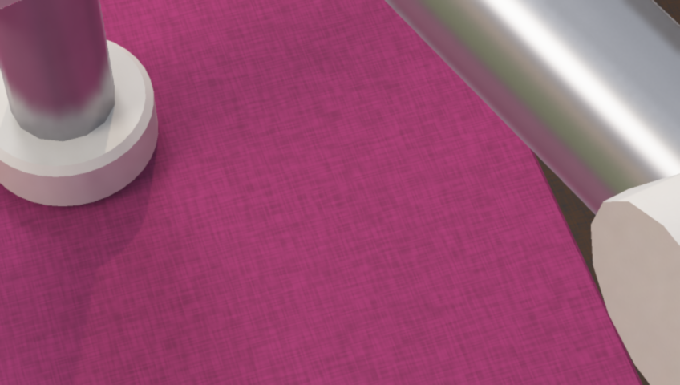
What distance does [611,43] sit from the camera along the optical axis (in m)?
0.547

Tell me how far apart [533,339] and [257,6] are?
0.264 metres

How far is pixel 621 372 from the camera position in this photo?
979mm

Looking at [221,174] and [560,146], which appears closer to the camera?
[560,146]

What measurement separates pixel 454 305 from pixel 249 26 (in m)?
0.216

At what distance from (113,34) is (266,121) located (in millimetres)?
108

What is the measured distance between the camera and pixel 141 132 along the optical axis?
3.373 feet

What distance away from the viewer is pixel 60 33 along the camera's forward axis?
95.3 cm

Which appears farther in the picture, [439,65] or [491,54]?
[439,65]

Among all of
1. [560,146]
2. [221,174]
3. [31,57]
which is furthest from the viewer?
[221,174]

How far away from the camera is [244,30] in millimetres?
1108

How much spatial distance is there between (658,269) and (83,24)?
19.52 inches

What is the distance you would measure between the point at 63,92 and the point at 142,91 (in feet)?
0.199

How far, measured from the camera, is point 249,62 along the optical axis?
109.4 cm

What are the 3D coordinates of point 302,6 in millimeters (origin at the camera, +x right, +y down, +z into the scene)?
(-21, -106, 1117)

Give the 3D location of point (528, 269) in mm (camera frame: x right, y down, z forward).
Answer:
(97, 40, 1014)

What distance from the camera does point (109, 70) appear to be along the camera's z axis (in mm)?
1014

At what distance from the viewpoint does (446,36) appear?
1.887ft

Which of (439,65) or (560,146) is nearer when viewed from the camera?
(560,146)

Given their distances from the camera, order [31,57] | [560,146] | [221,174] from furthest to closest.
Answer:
[221,174], [31,57], [560,146]

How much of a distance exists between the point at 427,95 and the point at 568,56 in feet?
1.742

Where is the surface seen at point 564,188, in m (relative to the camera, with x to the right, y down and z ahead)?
(0.235, -0.005, 2.049)

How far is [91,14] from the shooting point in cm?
96.3
